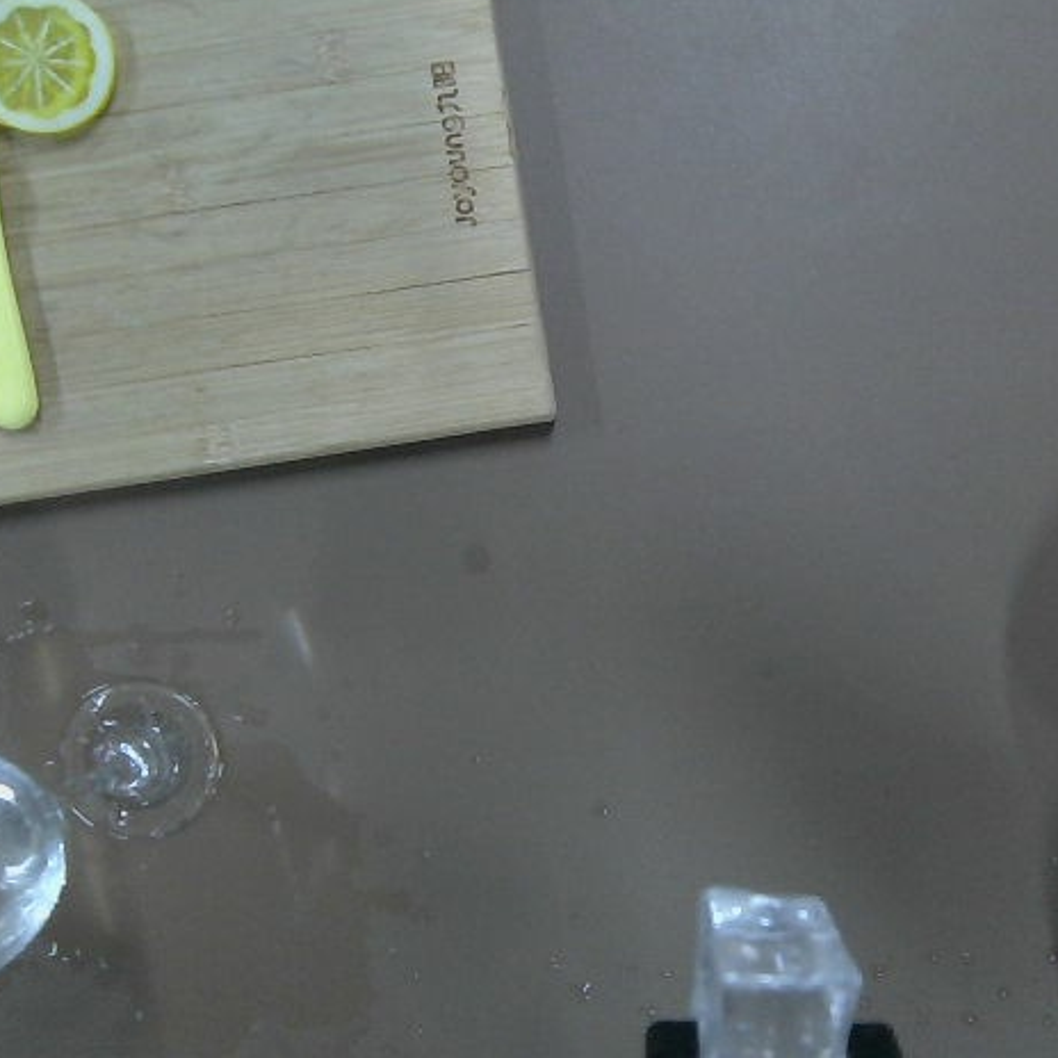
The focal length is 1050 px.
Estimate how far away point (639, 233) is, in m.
0.463
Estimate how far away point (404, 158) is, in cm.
44.5
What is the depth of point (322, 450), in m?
0.450
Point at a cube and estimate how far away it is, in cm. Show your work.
Location: (774, 967)
Edge pixels: (696, 972), (860, 972)
Size in pixels = 860 − 696 = 164 px
Actual size ≈ 2.4 cm
Depth = focal length × actual size ÷ size in pixels = 1050 × 2.4 ÷ 164 = 15.4 cm
